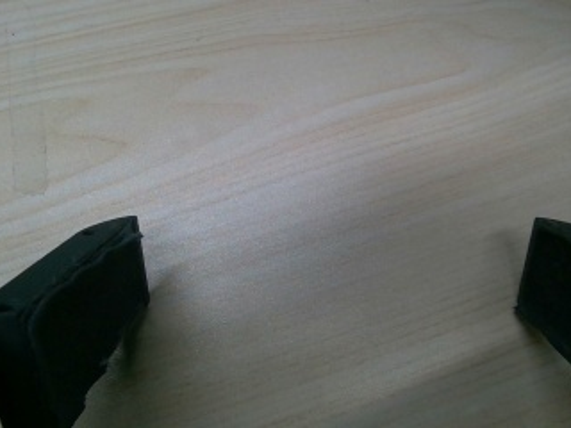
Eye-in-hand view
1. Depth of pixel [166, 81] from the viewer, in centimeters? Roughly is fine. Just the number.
14
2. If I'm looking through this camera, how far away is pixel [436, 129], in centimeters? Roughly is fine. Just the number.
12
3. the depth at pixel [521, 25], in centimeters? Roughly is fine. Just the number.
15
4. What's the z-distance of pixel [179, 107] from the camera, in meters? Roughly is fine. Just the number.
0.13
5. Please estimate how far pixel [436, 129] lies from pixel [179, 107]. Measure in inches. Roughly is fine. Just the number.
3
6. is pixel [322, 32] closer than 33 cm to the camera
yes
